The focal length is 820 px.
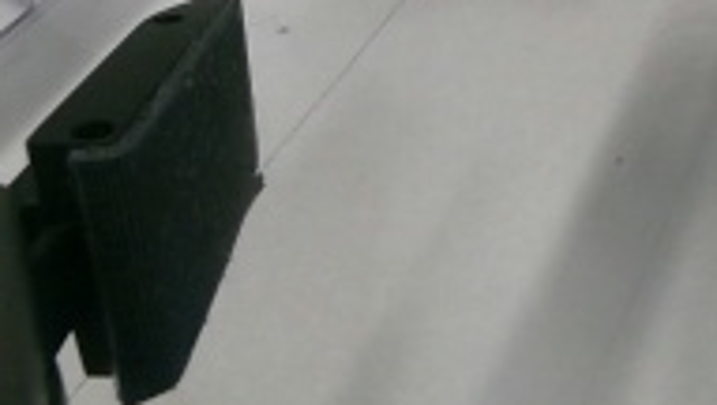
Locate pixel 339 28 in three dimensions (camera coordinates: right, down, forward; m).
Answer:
(-0.005, -0.048, 0.222)

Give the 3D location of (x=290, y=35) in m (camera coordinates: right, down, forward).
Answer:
(-0.018, -0.045, 0.219)

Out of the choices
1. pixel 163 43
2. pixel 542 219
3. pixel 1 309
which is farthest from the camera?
pixel 542 219

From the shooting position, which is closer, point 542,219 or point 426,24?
point 542,219

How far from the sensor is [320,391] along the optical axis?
176 millimetres

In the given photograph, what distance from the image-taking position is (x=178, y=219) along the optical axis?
93 mm

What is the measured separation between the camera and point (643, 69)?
0.734ft

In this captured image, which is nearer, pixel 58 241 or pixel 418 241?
pixel 58 241

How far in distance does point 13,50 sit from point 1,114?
19 millimetres

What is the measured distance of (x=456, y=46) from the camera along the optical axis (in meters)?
0.222

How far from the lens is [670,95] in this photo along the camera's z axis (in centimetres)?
22.0

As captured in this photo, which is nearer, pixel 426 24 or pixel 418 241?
pixel 418 241

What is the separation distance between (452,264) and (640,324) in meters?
0.046

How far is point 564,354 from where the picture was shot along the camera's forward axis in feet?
0.602

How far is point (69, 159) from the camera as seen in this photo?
8.0 centimetres

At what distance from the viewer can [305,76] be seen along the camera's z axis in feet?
0.700

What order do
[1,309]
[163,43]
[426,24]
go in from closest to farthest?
[1,309], [163,43], [426,24]

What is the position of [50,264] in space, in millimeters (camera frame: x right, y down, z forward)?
(-29, 6, 82)

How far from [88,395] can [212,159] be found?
92 mm

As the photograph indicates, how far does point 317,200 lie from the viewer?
197 millimetres

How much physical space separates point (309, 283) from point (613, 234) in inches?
2.97
